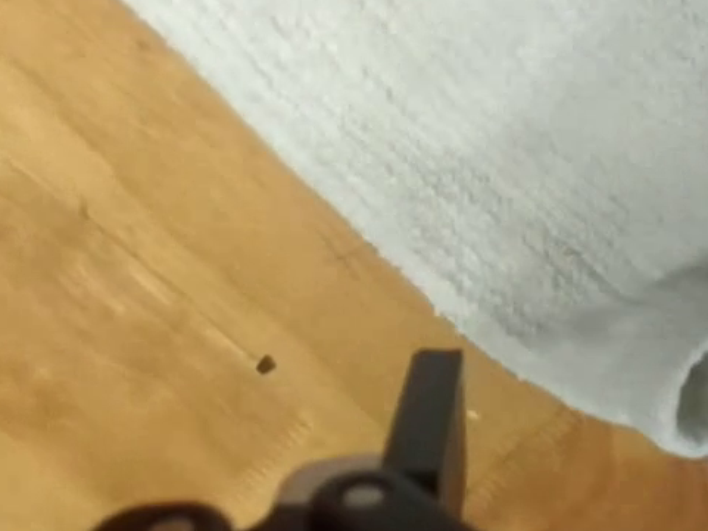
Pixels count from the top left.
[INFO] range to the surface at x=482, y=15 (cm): 23
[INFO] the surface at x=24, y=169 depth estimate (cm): 30
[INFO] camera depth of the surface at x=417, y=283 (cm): 25
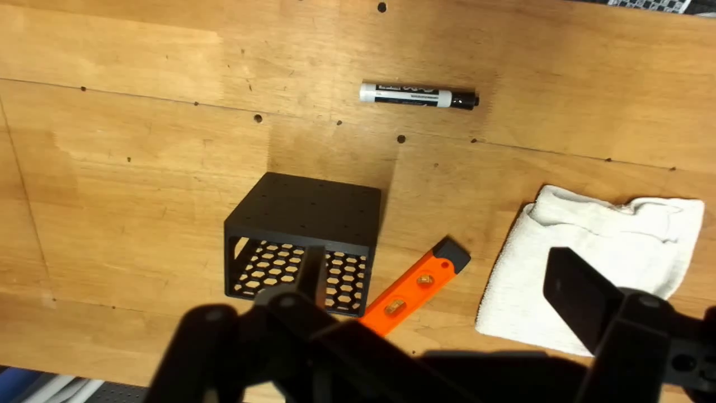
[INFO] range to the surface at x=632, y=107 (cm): 41
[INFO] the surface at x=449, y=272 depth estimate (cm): 49
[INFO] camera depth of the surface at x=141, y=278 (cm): 56
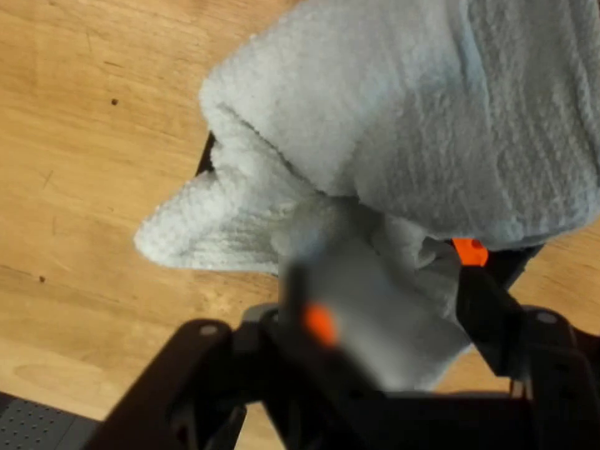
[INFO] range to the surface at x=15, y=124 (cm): 32
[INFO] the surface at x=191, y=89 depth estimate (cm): 30
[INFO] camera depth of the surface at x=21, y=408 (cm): 103
